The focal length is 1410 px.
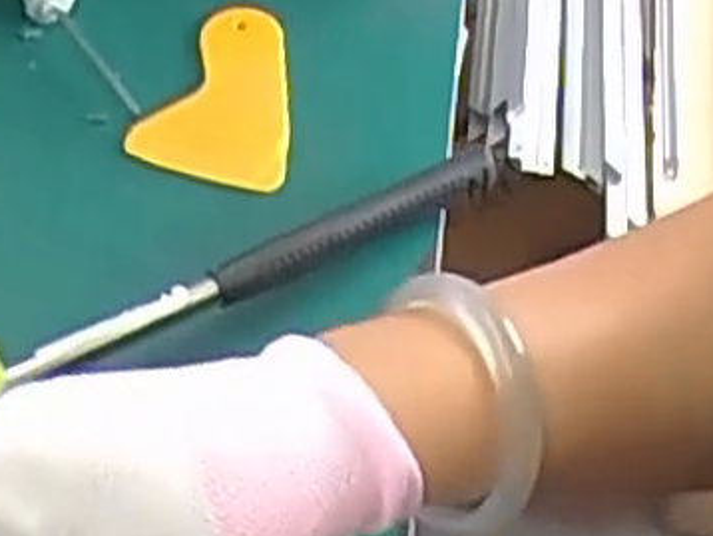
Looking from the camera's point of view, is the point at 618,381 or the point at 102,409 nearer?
the point at 102,409

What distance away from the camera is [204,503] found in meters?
0.35

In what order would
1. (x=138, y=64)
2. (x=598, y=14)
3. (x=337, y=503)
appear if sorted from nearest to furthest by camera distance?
(x=337, y=503) < (x=138, y=64) < (x=598, y=14)

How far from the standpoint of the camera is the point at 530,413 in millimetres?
411

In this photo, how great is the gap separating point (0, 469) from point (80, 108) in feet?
1.03

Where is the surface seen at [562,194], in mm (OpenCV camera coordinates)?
(126, -45, 850)

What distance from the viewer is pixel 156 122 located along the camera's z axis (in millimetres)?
614

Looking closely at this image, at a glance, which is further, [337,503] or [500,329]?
[500,329]

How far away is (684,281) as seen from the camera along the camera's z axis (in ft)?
1.43

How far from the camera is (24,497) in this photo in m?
0.34

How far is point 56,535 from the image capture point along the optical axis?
1.125 feet

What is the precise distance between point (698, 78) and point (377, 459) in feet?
2.28

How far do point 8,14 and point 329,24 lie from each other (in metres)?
0.21

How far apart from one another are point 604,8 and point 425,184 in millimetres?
817

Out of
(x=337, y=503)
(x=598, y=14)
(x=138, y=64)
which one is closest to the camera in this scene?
(x=337, y=503)

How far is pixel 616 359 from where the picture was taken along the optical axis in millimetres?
417

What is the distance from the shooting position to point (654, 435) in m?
0.43

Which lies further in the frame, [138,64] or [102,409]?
[138,64]

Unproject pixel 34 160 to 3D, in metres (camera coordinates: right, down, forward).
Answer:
(-0.139, -0.047, 0.615)

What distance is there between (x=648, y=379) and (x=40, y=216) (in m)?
0.30

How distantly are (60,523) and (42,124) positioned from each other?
31.2cm

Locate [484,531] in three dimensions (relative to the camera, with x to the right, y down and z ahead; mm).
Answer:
(37, 76, 411)

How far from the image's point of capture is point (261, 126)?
633 mm
